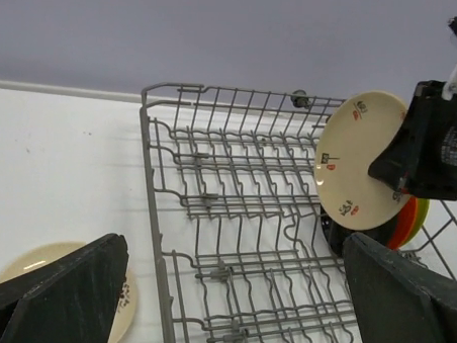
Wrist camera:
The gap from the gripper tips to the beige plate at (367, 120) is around 0.323 m.
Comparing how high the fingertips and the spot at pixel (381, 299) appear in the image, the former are higher.
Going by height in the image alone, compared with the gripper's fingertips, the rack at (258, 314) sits lower.
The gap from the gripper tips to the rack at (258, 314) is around 0.357 m.
